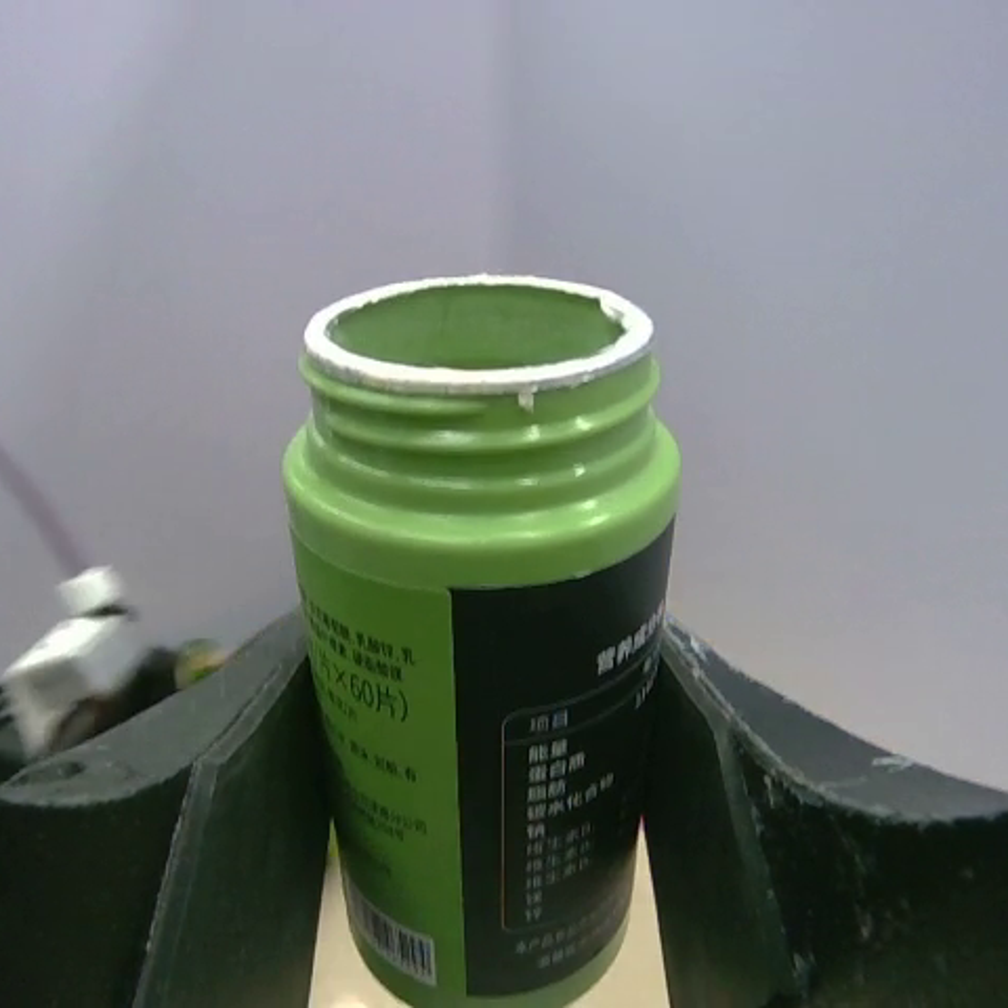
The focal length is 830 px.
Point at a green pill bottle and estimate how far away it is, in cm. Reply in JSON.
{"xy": [484, 463], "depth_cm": 8.5}
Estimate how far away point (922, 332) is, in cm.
53.7
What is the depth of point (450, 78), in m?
0.519
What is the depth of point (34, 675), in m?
0.403
